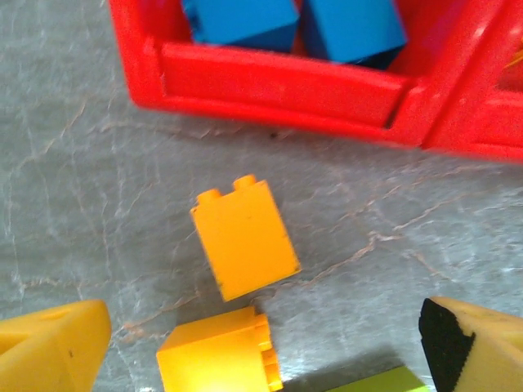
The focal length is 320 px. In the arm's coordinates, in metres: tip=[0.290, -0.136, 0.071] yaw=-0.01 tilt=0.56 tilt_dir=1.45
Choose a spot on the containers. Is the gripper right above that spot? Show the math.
Containers: at (270, 82)
Spot straight below the gripper: (257, 295)
Gap right in the image ≈ 0.005 m
Gap up in the image ≈ 0.079 m
Image right, in the arm's axes = (cos(yaw), sin(yaw)) = (cos(-0.01), sin(-0.01)) = (1.000, -0.010)
Image up, in the arm's axes = (-sin(yaw), cos(yaw)) = (0.010, 1.000)
Move = gap right × image right + gap up × image up = 0.005 × (1.000, -0.010) + 0.079 × (0.010, 1.000) = (0.006, 0.079) m
Goal = tip + move = (0.290, -0.136) + (0.006, 0.079) = (0.296, -0.057) m
Length of the move = √(0.006² + 0.079²) = 0.079 m
Lined up (within 0.02 m)? 0.079 ≥ 0.02, so no
